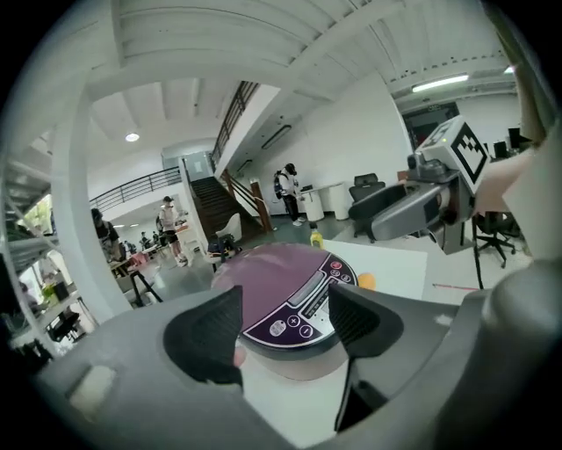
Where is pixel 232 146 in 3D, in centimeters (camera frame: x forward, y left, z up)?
(325.3, 139.9, 207.6)

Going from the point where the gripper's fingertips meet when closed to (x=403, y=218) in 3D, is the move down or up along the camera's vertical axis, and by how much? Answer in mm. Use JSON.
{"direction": "up", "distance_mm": 56}

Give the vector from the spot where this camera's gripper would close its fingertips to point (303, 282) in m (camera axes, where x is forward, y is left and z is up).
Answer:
(0.085, -0.024, -0.043)

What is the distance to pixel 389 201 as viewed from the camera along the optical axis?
177 millimetres

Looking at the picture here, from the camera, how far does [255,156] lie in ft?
15.198

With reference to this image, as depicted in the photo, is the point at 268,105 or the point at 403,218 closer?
the point at 403,218

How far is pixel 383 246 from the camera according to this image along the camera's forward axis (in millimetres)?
1657

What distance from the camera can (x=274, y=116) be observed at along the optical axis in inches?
96.26

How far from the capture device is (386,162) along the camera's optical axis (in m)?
1.789

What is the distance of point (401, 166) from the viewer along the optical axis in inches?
63.91

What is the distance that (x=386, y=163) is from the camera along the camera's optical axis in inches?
70.96

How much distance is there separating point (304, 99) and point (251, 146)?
217.3 cm

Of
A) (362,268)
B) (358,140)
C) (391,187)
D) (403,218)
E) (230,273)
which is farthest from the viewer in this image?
(358,140)

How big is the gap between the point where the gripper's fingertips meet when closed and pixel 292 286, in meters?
0.094

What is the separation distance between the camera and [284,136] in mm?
3314

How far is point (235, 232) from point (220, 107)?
675.2 cm

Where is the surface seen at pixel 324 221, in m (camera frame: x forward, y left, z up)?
(2.748, -0.889, -0.017)

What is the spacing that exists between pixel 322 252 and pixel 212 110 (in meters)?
7.560

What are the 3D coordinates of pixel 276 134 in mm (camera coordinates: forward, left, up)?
(2726, 153, 2009)

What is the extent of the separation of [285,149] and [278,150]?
307mm

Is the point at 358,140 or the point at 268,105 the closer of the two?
the point at 268,105

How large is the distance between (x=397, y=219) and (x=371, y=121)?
271.5cm

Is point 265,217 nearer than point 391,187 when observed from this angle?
No

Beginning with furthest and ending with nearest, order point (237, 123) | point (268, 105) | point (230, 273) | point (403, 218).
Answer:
point (237, 123), point (268, 105), point (230, 273), point (403, 218)

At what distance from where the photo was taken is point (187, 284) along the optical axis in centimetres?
171.9

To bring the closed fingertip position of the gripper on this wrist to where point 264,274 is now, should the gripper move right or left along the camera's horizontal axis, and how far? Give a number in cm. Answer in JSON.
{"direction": "left", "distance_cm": 4.0}

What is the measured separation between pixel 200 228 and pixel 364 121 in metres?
3.633
